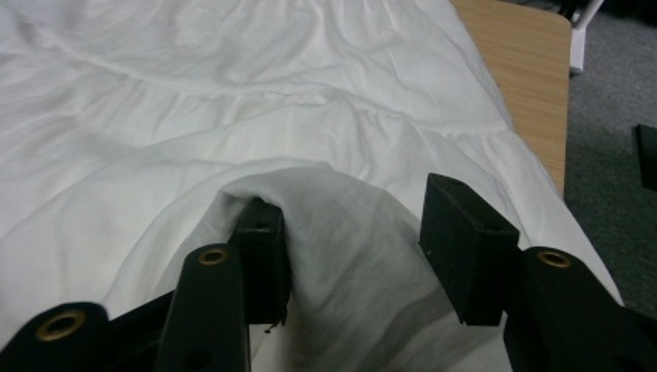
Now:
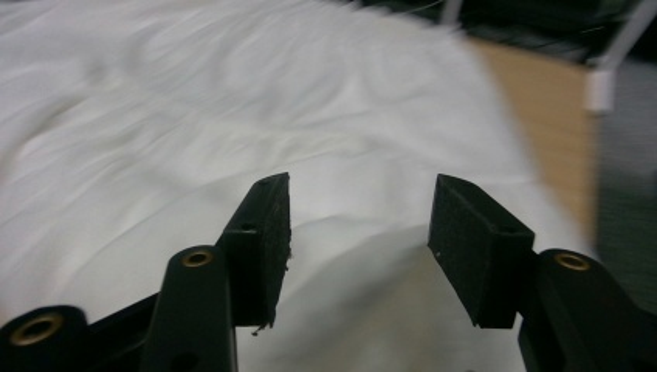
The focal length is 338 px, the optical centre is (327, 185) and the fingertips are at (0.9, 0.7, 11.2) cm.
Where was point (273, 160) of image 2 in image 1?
[232, 118]
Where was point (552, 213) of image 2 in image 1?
[525, 161]
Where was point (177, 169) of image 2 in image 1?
[122, 130]
